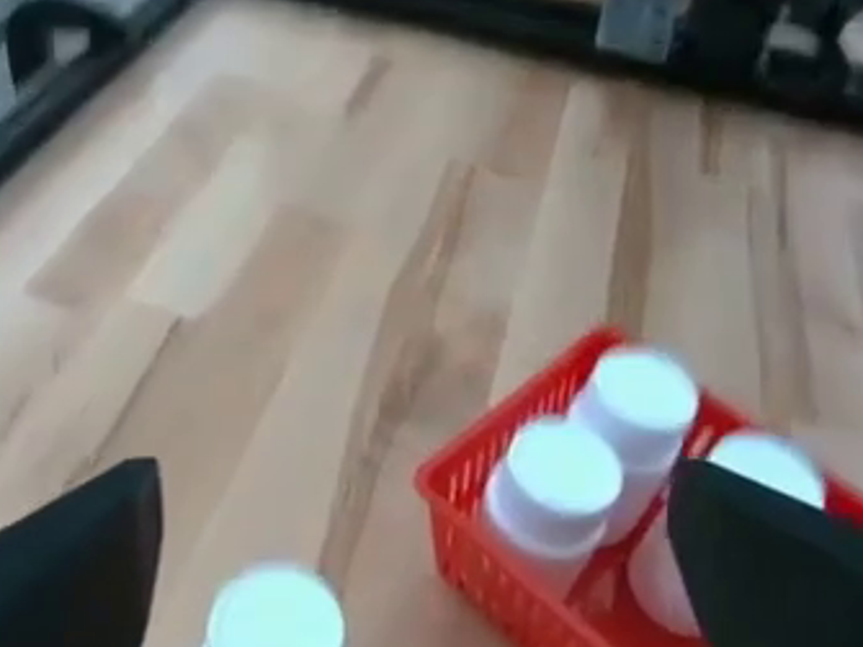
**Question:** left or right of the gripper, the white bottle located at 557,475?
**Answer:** From what I can see, right.

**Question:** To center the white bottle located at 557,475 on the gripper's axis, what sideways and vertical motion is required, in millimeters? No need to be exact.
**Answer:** Move the gripper 54 mm to the right and 67 mm down.

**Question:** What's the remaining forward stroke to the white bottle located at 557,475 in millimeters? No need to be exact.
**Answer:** 129 mm along the approach axis.

